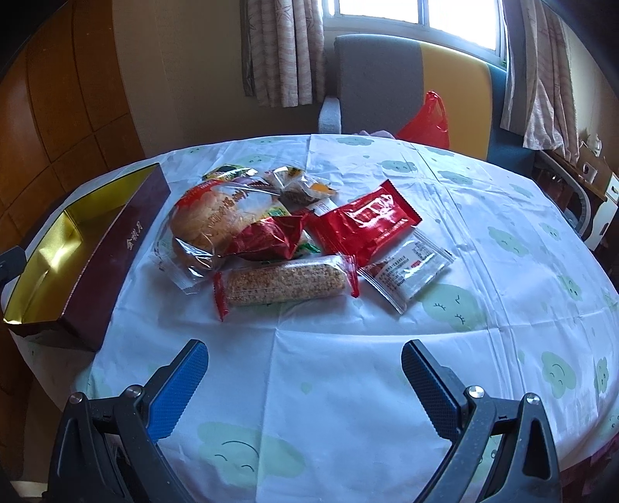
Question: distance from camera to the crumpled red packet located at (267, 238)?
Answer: About 6.7 inches.

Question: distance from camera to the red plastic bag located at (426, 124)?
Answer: About 21.0 inches.

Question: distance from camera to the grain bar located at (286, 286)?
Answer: About 6.7 inches.

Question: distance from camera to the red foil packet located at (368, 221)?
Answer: About 8.5 inches.

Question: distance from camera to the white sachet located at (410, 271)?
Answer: About 7.2 inches.

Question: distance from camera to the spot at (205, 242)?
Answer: About 7.2 inches.

